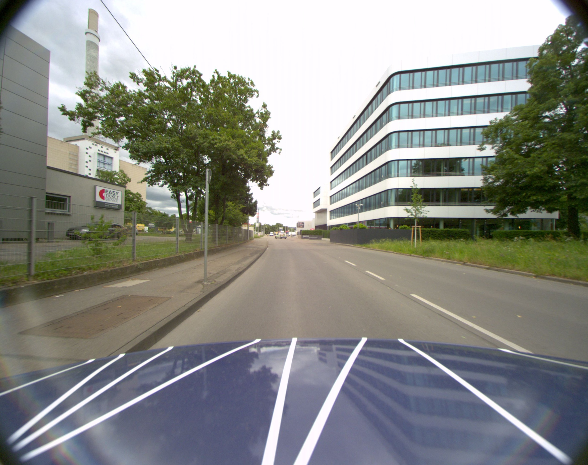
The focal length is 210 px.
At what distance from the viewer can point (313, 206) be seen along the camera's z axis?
69.3 m

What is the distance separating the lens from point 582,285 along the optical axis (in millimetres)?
5648

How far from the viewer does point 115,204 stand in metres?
20.7

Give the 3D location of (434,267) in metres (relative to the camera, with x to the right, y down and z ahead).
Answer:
(6.52, 1.51, 9.69)

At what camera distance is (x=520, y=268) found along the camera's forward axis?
24.5 feet

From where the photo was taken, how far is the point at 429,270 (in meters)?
8.73

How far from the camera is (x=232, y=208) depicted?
2445cm

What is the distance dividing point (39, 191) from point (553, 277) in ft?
84.7

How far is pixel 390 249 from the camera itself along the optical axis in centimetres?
1604

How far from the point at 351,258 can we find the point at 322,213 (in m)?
52.0

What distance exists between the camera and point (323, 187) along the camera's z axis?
57782mm

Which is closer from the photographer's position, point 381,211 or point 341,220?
point 381,211

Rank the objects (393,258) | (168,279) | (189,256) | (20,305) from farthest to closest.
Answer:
(393,258), (189,256), (168,279), (20,305)

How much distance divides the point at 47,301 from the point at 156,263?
3.29 m

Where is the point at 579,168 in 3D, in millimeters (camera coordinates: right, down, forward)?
(16831, -3927, 12243)

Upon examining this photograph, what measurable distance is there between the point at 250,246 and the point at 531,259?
19735 millimetres

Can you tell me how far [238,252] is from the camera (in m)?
16.2

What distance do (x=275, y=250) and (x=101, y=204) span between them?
55.2ft

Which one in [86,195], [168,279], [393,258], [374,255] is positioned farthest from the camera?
[86,195]

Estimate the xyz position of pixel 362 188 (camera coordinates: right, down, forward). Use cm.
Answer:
(1090, -751, 3356)

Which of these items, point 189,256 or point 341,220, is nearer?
point 189,256

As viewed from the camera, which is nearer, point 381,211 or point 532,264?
point 532,264

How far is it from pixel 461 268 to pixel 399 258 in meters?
3.82
